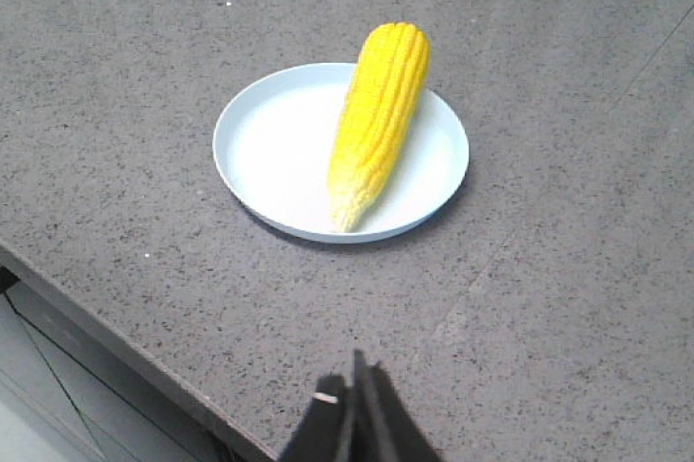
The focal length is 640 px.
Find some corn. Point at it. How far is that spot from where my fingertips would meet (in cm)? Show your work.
Where the fingertips would meet: at (360, 422), depth: about 11.7 cm
Corn: at (377, 118), depth: about 44.2 cm
Forward = object depth - fingertip depth = 44.2 - 11.7 = 32.5 cm
Right of the fingertips: about 2.0 cm
Down from the fingertips: about -11.9 cm
Distance = sqrt(forward^2 + right^2 + down^2) = sqrt(32.5^2 + 2.0^2 + (-11.9)^2) = 34.7 cm
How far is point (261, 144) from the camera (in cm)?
48.4
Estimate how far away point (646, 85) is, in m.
0.561
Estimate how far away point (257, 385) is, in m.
0.362
